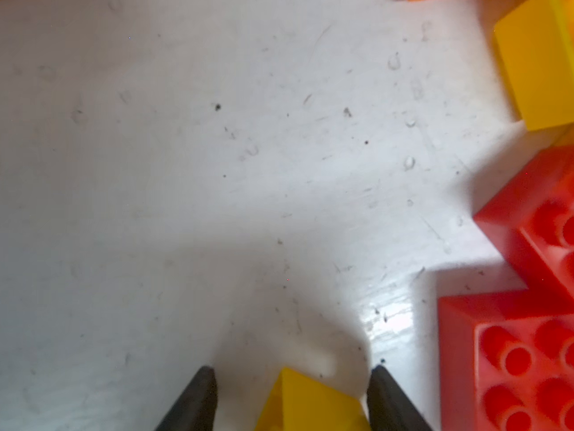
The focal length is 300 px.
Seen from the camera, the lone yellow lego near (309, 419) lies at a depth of 3.3 in.
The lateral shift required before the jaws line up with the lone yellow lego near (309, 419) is 0.2 in right.
